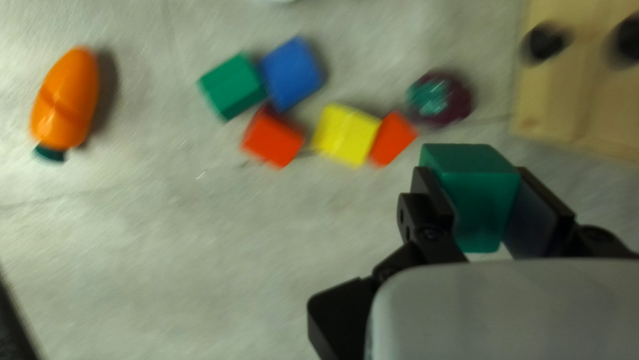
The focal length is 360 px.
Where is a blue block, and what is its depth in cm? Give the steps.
Position in the image: (291, 72)
Endpoints: (266, 89), (316, 57)
Size in pixels = √((316 − 266)² + (89 − 57)²) = 59 px
Actual size ≈ 4.6 cm
Distance from the camera = focal length × actual size ÷ size in pixels = 360 × 4.6 ÷ 59 = 28.1 cm
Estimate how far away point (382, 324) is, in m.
0.072
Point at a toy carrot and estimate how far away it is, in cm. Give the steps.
Position in the image: (64, 102)
Endpoints: (50, 151), (85, 47)
Size in pixels = √((85 − 50)² + (151 − 47)²) = 110 px
Actual size ≈ 7.8 cm
Distance from the camera = focal length × actual size ÷ size in pixels = 360 × 7.8 ÷ 110 = 25.5 cm
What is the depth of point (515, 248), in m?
0.138
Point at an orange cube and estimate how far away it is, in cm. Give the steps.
Position in the image: (391, 137)
Endpoints: (378, 129), (400, 152)
Size in pixels = √((400 − 378)² + (152 − 129)²) = 32 px
Actual size ≈ 2.8 cm
Distance from the camera = focal length × actual size ÷ size in pixels = 360 × 2.8 ÷ 32 = 31.5 cm
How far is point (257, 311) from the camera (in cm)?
37.8
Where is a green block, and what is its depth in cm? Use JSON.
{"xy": [469, 175], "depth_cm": 14.2}
